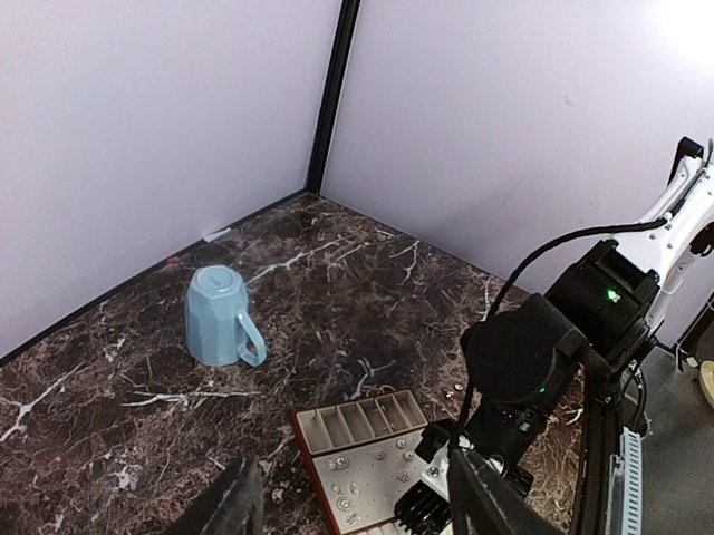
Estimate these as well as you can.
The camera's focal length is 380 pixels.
With 20 centimetres more along my pointing direction, would I still be short of the blue mug at x=219, y=323? Yes or no? Yes
Does reaching the blue mug at x=219, y=323 mean moving the hand left or right? Left
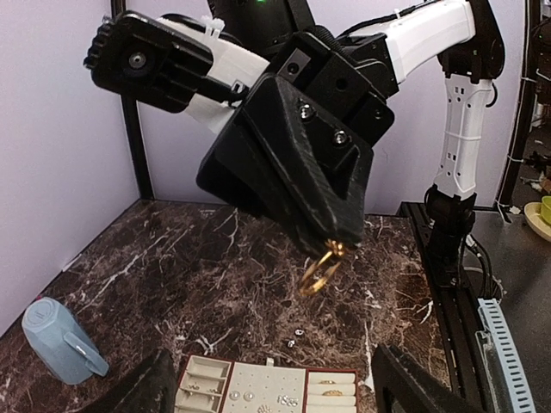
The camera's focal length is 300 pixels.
With 20 centimetres more along my pointing direction, would I still be short of the blue mug at x=60, y=342? Yes or no? No
Does reaching the blue mug at x=60, y=342 mean moving the hand left or right? Left
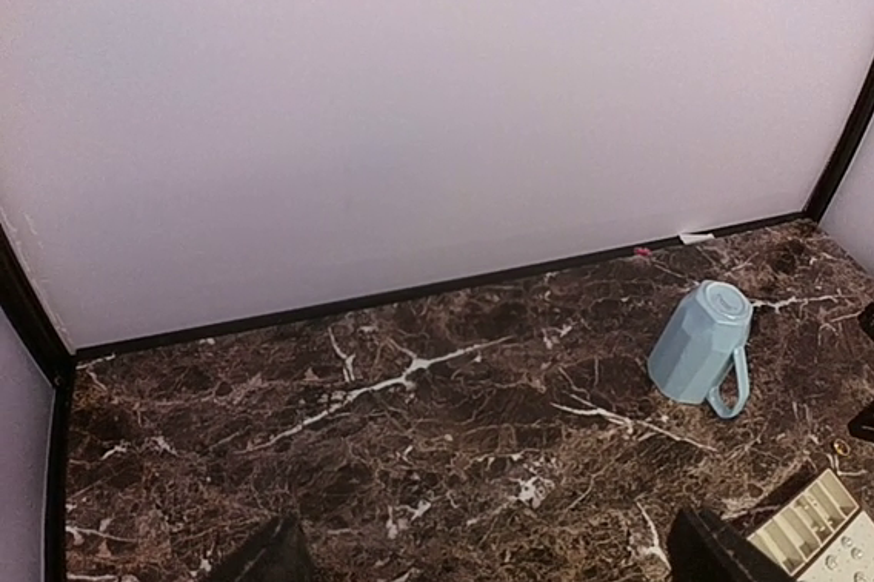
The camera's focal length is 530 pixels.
With 20 centimetres more along my pointing direction, would I still be short of the pale blue mug at x=696, y=353? Yes or no? Yes
Does reaching the pale blue mug at x=696, y=353 mean moving the hand left or right? Right
